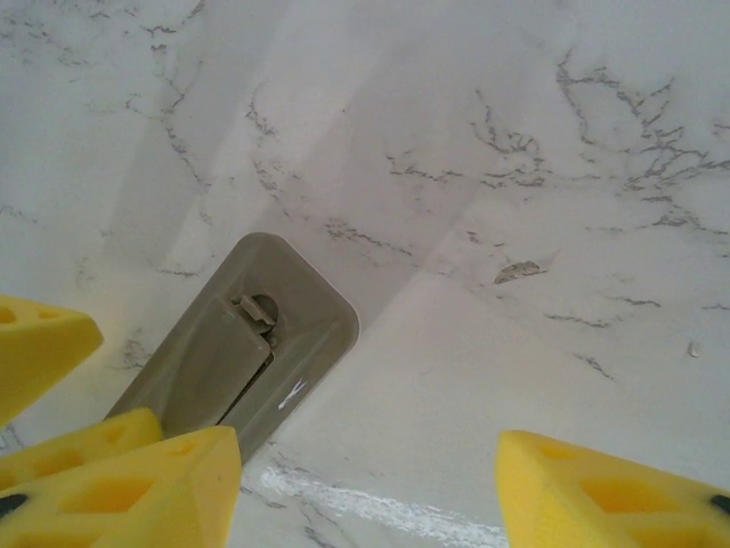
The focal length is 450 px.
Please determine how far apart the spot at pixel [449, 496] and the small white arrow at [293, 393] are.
roughly 5.8 cm
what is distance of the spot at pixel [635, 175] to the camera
roughly 12.3 cm
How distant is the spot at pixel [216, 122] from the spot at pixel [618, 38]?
roughly 13.1 cm
